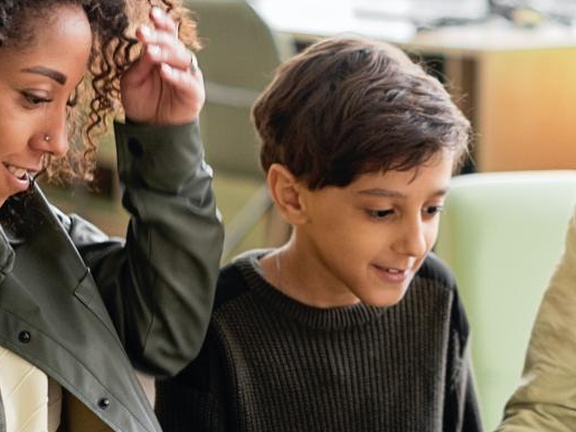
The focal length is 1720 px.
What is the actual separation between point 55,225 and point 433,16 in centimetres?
283

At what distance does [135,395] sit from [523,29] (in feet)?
8.82

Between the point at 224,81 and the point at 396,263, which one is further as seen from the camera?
the point at 224,81

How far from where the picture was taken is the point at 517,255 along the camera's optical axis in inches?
79.2

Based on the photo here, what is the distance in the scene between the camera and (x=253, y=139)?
3.62 m

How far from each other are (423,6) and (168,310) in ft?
10.0

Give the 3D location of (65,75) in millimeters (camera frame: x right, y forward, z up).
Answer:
(-160, 1250, 101)

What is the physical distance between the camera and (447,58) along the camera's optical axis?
147 inches

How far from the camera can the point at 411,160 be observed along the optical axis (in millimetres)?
1494

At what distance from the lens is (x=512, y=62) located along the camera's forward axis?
144 inches

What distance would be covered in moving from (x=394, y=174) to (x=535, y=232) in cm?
56

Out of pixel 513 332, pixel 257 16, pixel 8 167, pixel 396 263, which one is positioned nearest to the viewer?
pixel 8 167

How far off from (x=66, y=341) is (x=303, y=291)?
11.7 inches

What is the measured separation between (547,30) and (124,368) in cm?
269

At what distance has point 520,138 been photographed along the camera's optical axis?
3677mm

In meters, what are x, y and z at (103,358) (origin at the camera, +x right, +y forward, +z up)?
(-0.15, 1.38, -0.11)

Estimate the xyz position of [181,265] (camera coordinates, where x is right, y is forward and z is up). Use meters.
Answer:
(-0.09, 1.42, -0.04)

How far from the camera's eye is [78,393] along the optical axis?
53.0 inches

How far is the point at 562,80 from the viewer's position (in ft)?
12.3

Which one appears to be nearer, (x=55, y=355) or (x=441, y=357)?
(x=55, y=355)

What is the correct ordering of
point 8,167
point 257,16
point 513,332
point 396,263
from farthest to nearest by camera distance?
point 257,16 → point 513,332 → point 396,263 → point 8,167

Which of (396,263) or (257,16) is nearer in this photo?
(396,263)

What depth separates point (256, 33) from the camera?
3.49m
